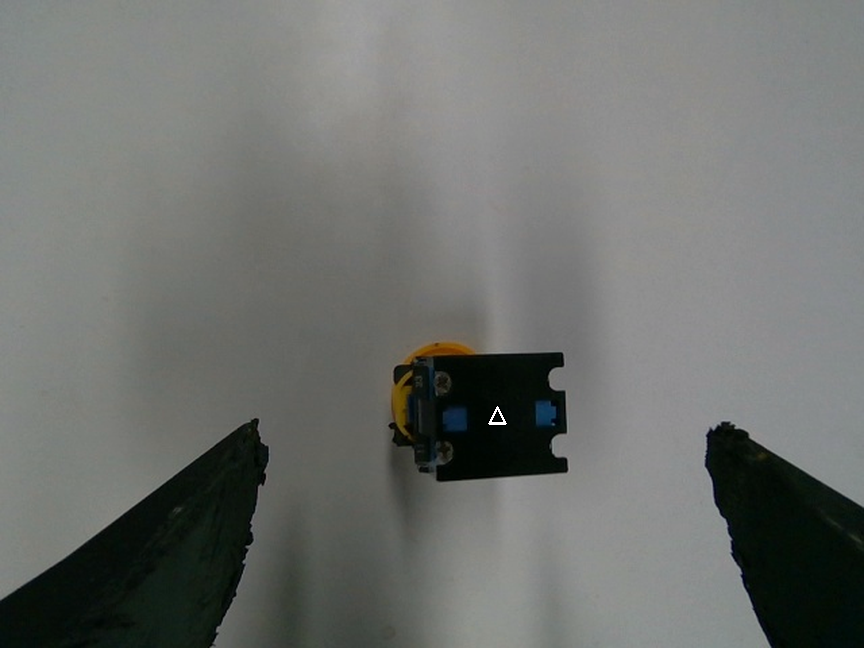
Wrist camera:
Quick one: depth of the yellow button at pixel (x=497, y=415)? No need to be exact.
Approximately 123 millimetres.

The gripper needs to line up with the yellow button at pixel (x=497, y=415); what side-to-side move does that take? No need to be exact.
Probably 6 millimetres right.

